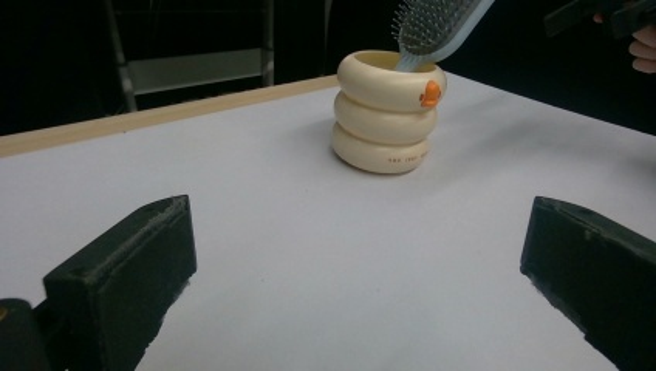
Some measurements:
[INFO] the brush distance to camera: 12 in
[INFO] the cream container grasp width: 4 in
